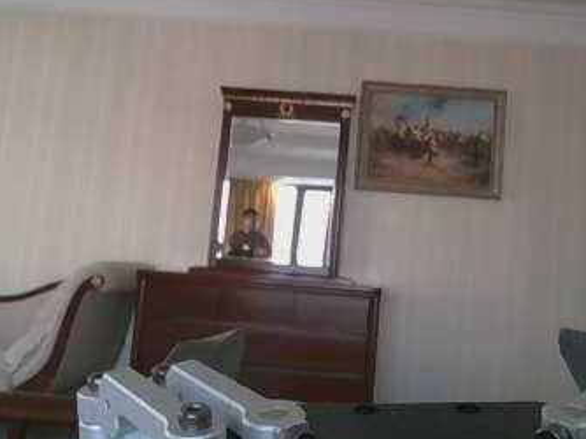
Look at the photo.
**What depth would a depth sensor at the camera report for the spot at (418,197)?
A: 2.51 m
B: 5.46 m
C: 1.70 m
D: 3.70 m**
D

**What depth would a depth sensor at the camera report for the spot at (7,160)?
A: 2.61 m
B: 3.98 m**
B

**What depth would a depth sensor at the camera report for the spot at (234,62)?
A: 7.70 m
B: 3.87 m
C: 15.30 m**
B

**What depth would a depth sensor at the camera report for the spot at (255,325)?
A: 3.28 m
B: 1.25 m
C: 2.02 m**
A

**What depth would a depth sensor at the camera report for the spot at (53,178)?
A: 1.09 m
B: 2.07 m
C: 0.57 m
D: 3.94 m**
D

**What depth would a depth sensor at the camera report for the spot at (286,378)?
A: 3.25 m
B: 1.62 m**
A

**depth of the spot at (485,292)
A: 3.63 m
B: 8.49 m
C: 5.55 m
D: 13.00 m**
A

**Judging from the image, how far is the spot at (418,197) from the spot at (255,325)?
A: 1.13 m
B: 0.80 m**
A

